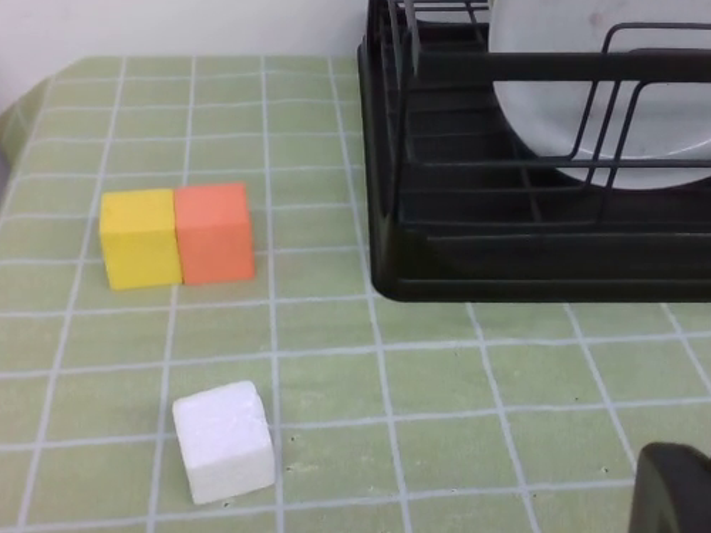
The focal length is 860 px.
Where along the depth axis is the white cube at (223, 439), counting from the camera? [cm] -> 34.3 centimetres.
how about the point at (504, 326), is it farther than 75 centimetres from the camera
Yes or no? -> No.
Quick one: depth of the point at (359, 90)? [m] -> 0.651 metres.
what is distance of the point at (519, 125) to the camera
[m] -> 0.499 metres.
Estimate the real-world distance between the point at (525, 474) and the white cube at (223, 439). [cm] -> 12.9 centimetres.
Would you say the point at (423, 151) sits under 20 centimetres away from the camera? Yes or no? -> No.
